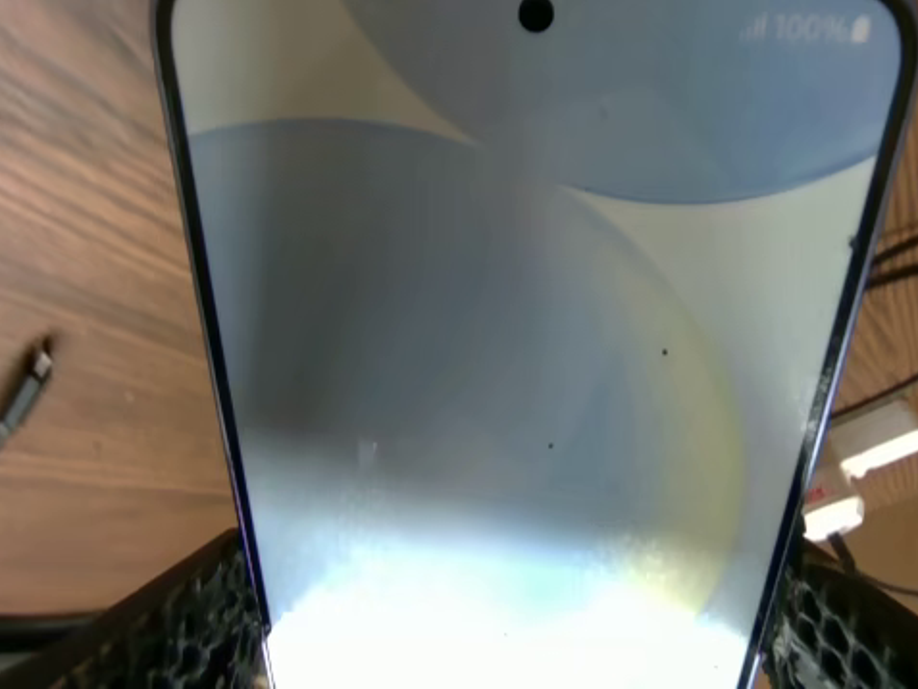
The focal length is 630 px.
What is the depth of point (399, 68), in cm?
6.4
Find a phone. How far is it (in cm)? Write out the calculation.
Location: (534, 195)
Edges: (206, 341), (845, 341)
Size in the image = 845 − 206 = 639 px
True size ≈ 7.6 cm
Distance from the camera = focal length × true size ÷ size in the image = 630 × 7.6 ÷ 639 = 7.5 cm
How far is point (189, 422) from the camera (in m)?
0.234
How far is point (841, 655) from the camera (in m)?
0.074
